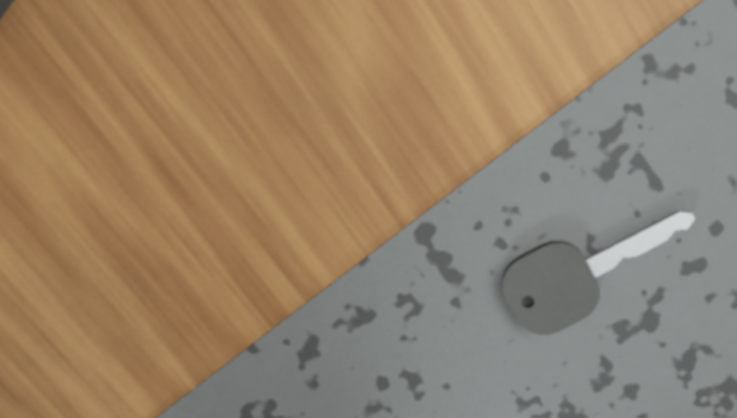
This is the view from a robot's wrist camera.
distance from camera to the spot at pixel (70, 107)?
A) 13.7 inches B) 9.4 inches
B
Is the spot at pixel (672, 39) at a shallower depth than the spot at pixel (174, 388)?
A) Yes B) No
A
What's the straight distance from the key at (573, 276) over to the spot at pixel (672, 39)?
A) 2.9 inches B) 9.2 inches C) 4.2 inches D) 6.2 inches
A
